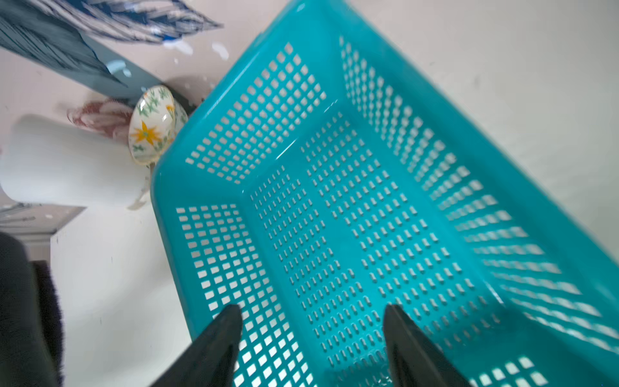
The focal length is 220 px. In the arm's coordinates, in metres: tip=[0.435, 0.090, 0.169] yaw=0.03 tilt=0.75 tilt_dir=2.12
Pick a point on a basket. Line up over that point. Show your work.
Basket: at (523, 207)
Where the gripper would land: (369, 267)
Gap right in the image ≈ 0.098 m
Gap up in the image ≈ 0.047 m
Image right, in the arm's axes = (cos(yaw), sin(yaw)) = (cos(0.03), sin(0.03)) = (1.000, 0.030)
Image up, in the arm's axes = (-sin(yaw), cos(yaw)) = (-0.030, 1.000)
Move = gap right × image right + gap up × image up = 0.098 × (1.000, 0.030) + 0.047 × (-0.030, 1.000) = (0.097, 0.050) m
Target = tip + move = (0.435, 0.090) + (0.097, 0.050) = (0.532, 0.140) m
Distance to move = √(0.097² + 0.050²) = 0.109 m
Lined up already (within 0.02 m)? 0.109 ≥ 0.02, so no
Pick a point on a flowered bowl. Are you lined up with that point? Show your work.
Flowered bowl: at (153, 126)
Where the gripper would land: (369, 267)
Gap right in the image ≈ -0.326 m
Gap up in the image ≈ 0.189 m
Image right, in the arm's axes = (cos(yaw), sin(yaw)) = (cos(0.03), sin(0.03)) = (1.000, 0.030)
Image up, in the arm's axes = (-sin(yaw), cos(yaw)) = (-0.030, 1.000)
Move = gap right × image right + gap up × image up = -0.326 × (1.000, 0.030) + 0.189 × (-0.030, 1.000) = (-0.332, 0.179) m
Target = tip + move = (0.435, 0.090) + (-0.332, 0.179) = (0.103, 0.269) m
Distance to move = √((-0.332)² + 0.179²) = 0.377 m
Lined up (within 0.02 m)? 0.377 ≥ 0.02, so no
